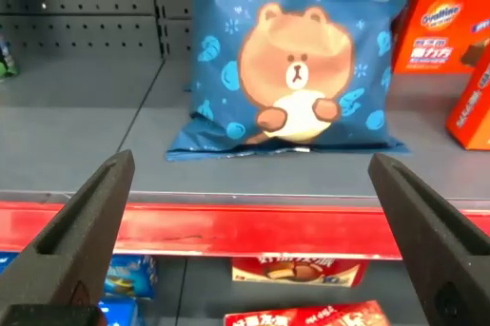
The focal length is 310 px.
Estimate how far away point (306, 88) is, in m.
0.217
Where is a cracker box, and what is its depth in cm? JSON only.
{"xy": [324, 271], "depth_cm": 55.6}
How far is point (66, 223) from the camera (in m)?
0.084
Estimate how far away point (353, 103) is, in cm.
22.3
